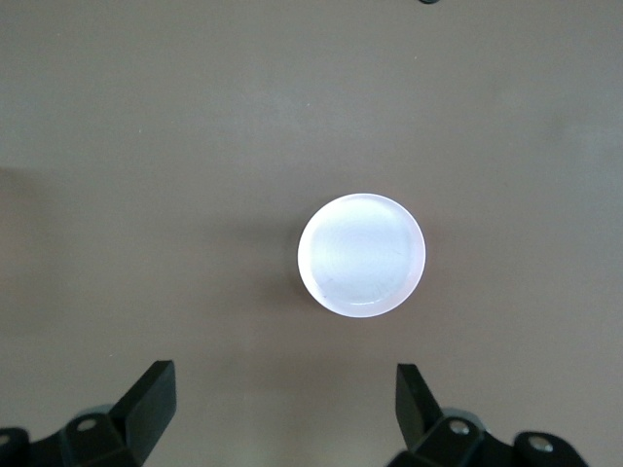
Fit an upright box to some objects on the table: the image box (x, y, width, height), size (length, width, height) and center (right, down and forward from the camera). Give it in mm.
1. white round lid: [298, 194, 127, 123]; [182, 178, 16]; [73, 33, 558] mm

